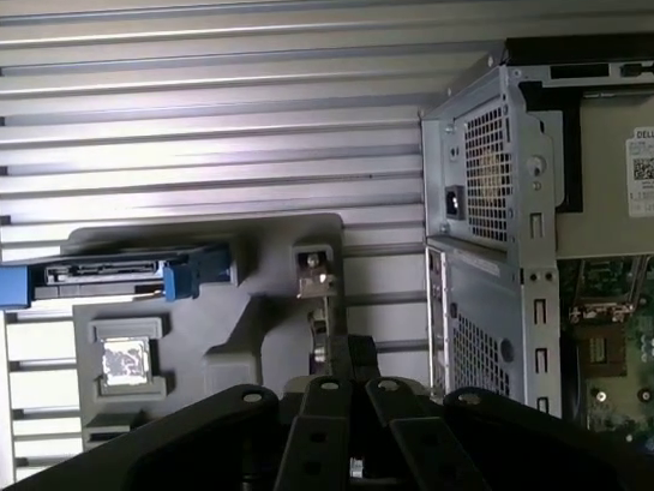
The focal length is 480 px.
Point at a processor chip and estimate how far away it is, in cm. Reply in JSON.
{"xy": [126, 355], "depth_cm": 36.3}
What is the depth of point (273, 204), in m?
0.379
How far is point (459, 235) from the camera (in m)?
0.335
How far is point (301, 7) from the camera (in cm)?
37.4
